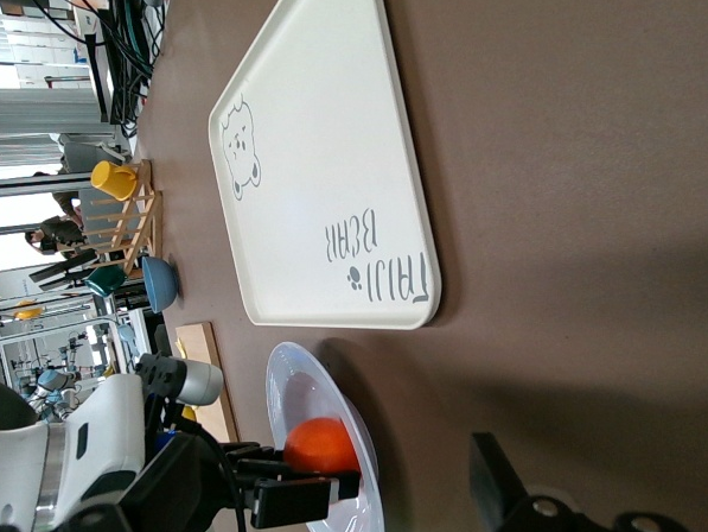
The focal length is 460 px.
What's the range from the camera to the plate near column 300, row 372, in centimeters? 43.4 cm
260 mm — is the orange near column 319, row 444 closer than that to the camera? nope
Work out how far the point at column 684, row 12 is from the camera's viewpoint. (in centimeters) 15.1 cm
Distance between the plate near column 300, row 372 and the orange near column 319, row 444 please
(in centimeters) 7.5 cm
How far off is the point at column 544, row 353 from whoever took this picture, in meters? 0.223 m
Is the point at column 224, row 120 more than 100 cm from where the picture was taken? nope
